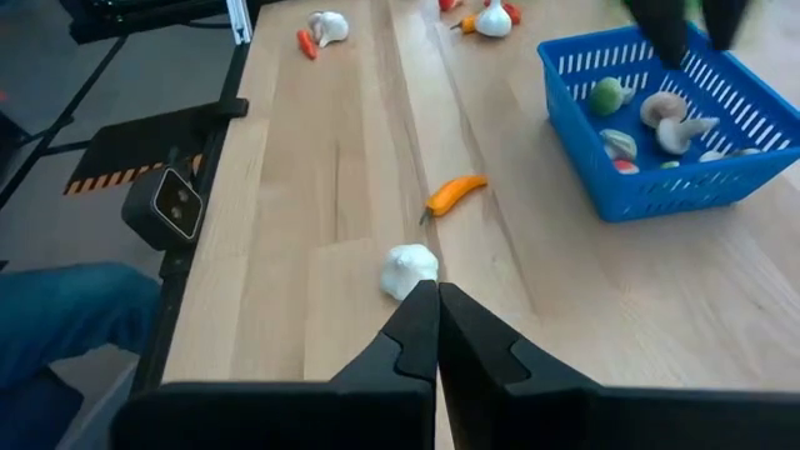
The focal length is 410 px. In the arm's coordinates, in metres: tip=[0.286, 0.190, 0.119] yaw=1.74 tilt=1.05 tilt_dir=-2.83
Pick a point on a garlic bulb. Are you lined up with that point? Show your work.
Garlic bulb: at (409, 268)
Going straight down, the gripper lands at: (481, 417)
Offset right in the image ≈ -0.031 m
Offset up in the image ≈ 0.077 m
Image right, in the arm's axes = (cos(yaw), sin(yaw)) = (cos(1.74), sin(1.74)) = (-0.168, 0.986)
Image up, in the arm's axes = (-sin(yaw), cos(yaw)) = (-0.986, -0.168)
Move = offset right × image right + offset up × image up = -0.031 × (-0.168, 0.986) + 0.077 × (-0.986, -0.168) = (-0.071, -0.044) m
Target = tip + move = (0.286, 0.190) + (-0.071, -0.044) = (0.215, 0.146) m
Length of the move = √((-0.071)² + (-0.044)²) = 0.084 m
Lined up (within 0.02 m)? 0.084 ≥ 0.02, so no
